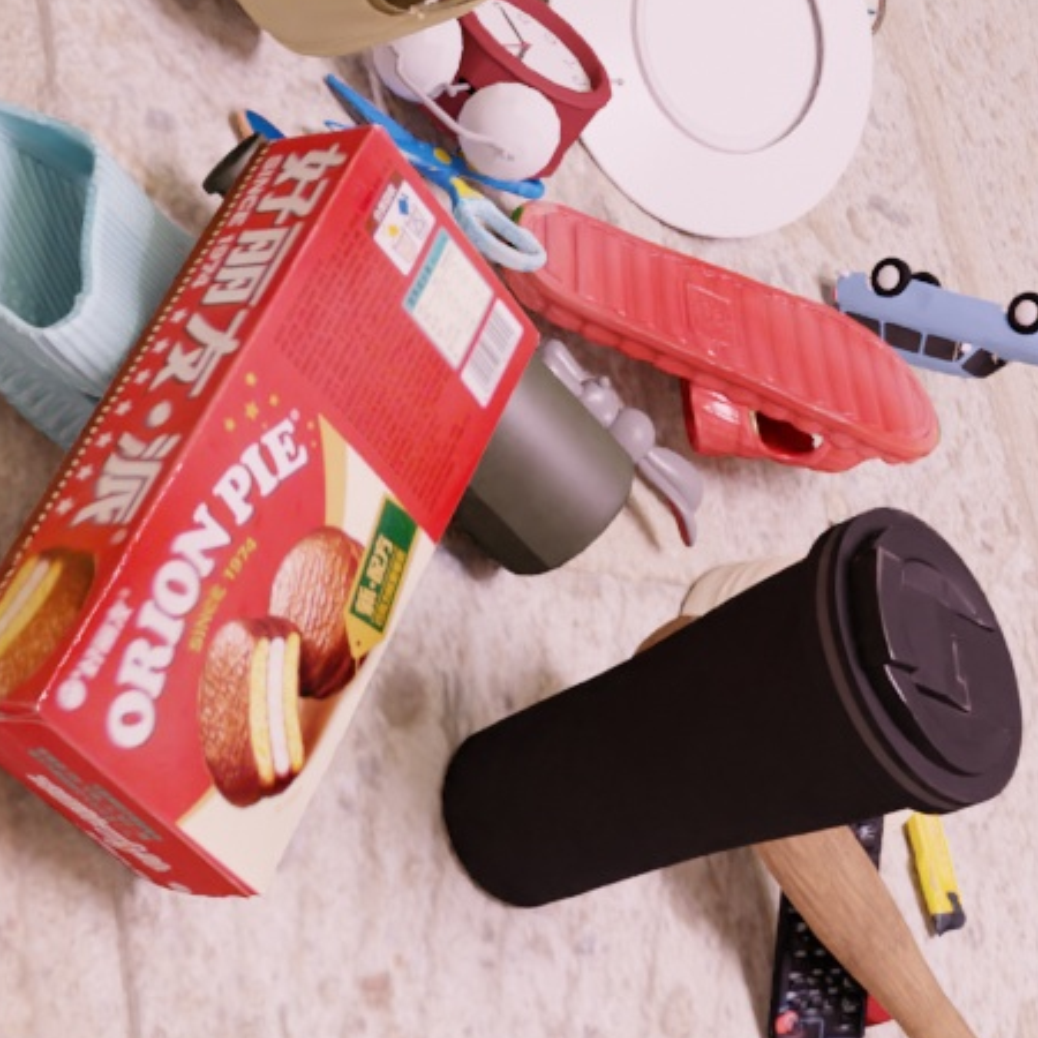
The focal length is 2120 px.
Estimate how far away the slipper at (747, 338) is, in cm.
101.4
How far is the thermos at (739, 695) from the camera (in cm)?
77.0
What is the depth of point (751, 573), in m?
0.940
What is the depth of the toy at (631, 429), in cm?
96.6
